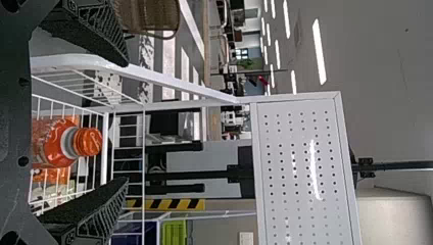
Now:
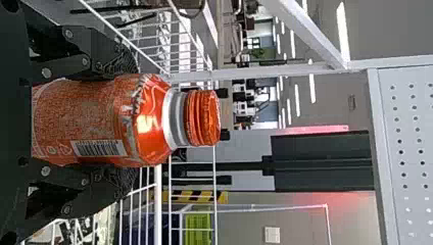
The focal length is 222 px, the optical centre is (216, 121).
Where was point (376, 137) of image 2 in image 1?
[253, 151]
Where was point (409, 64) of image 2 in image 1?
[276, 100]
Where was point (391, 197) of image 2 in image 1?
[261, 194]
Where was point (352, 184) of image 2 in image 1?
hidden
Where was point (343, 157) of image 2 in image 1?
hidden
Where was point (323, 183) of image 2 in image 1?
hidden
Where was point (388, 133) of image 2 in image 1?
[261, 148]
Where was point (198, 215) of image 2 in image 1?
[175, 223]
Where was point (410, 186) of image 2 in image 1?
[273, 186]
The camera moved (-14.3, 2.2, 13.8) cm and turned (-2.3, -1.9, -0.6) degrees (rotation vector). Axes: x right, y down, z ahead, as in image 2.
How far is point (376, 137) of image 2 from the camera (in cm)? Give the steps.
In image 1: (253, 151)
Lens distortion: small
Corrected for the turn = (253, 151) rotated by (2.3, 1.9, 0.6) degrees = (260, 143)
Parallax in x = 260 − 376 = -116 px
Pixels from centre = 260 − 216 = 44 px
Depth = (focal length × move right − pixels from centre × move ahead) ÷ parallax = (222 × (-14.3) − 44 × 13.8) ÷ (-116) = (-3174.6 − 607.2) ÷ (-116) = -3781.8 ÷ (-116) = 32.6 cm
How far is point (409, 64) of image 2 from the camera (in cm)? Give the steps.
In image 1: (276, 100)
Lens distortion: small
Corrected for the turn = (276, 100) rotated by (2.3, 1.9, 0.6) degrees = (285, 91)
Parallax in x = 285 − 409 = -124 px
Pixels from centre = 285 − 216 = 69 px
Depth = (focal length × move right − pixels from centre × move ahead) ÷ parallax = (222 × (-14.3) − 69 × 13.8) ÷ (-124) = (-3174.6 − 952.2) ÷ (-124) = -4126.8 ÷ (-124) = 33.3 cm
